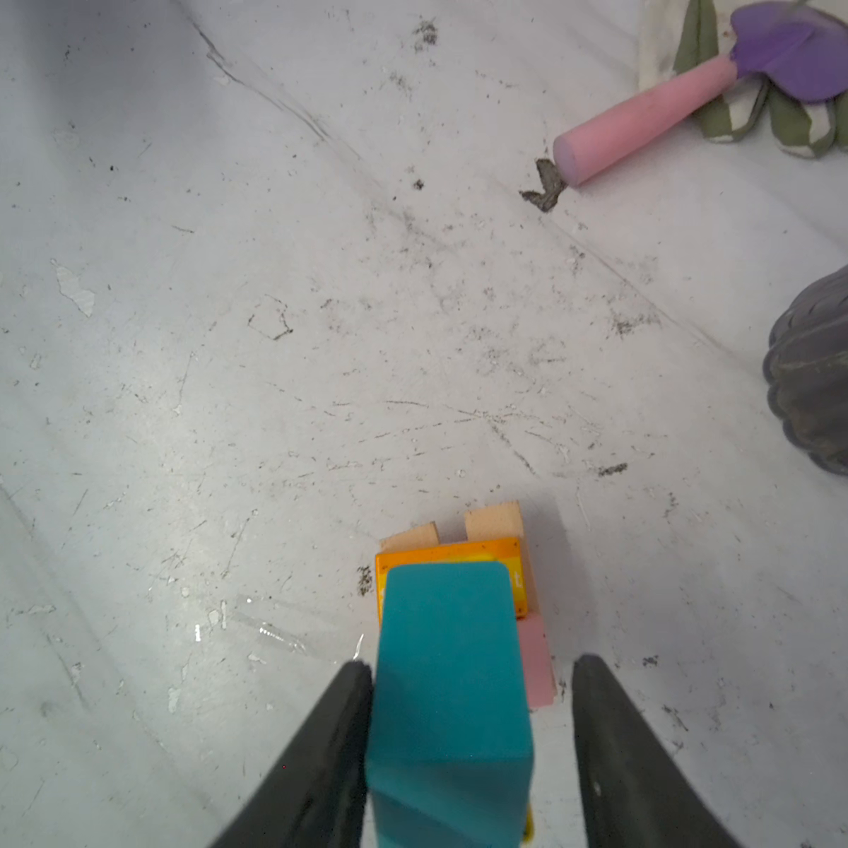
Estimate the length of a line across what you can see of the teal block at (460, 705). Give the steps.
Real span ≈ 2.8 cm
Edge pixels: (373, 705), (526, 705)
Apparent span = 526 - 373 = 153 px
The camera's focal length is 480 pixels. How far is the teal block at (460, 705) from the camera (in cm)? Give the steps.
Distance from the camera = focal length * real span / apparent span = 480 * 2.8 / 153 = 8.8 cm
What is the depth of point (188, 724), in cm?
21.5
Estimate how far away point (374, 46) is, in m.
0.292
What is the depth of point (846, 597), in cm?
22.8
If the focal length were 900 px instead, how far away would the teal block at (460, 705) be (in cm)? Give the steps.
Distance from the camera = focal length * real span / apparent span = 900 * 2.8 / 153 = 16.5 cm
